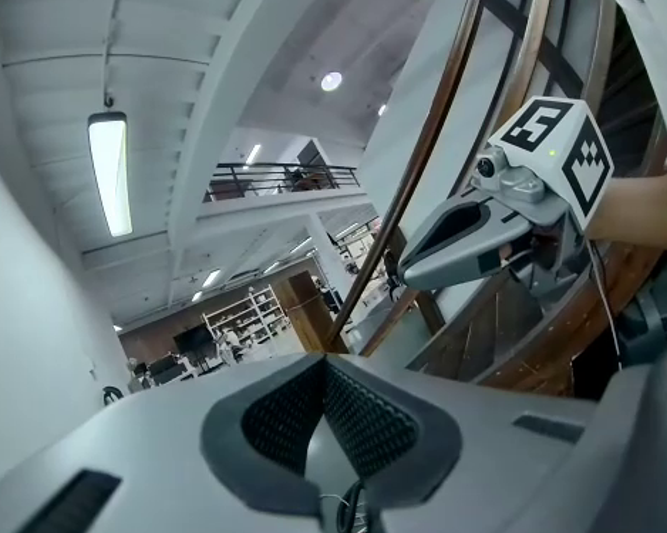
At what distance from the camera does the spot at pixel (438, 94) appear (metres)?
=> about 0.47 m
Compare the depth of the spot at pixel (214, 259) and the spot at pixel (212, 354); which is closer to the camera?
=> the spot at pixel (214, 259)
Depth check: is the spot at pixel (487, 381) in front of the spot at pixel (272, 115) from the camera's point of view?
=> yes
Check whether the distance from the camera to the spot at pixel (425, 100) is below 3.3 m.
=> yes
Let me know the depth of the spot at pixel (356, 76). [metres]
=> about 4.30 m
